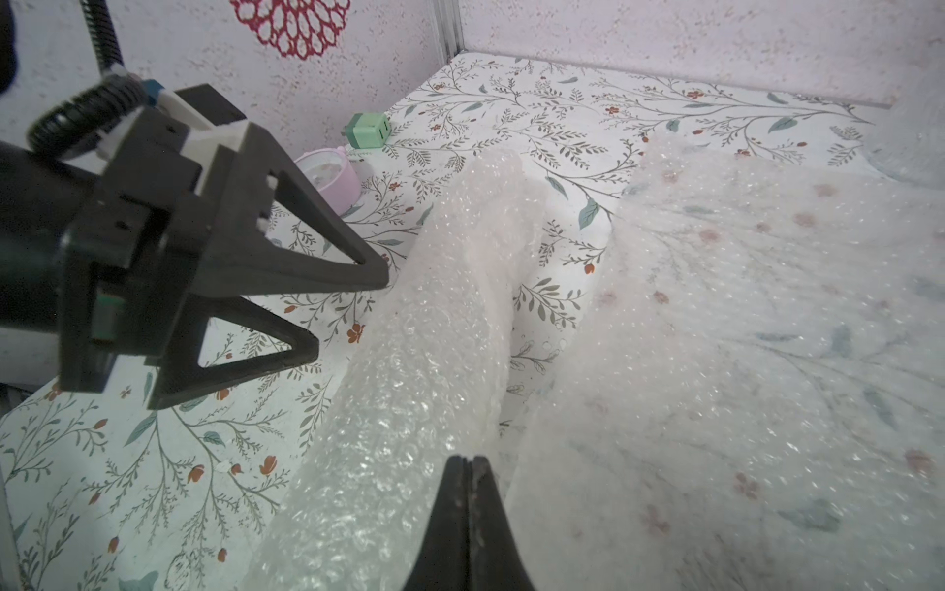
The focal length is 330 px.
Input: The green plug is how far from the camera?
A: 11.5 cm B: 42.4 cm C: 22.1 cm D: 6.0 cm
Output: B
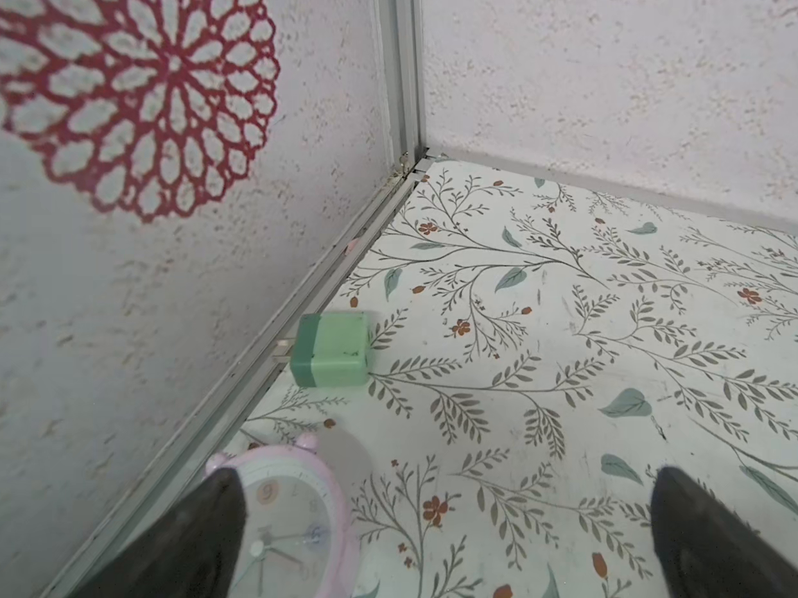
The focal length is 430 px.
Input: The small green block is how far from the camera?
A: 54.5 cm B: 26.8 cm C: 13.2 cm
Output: B
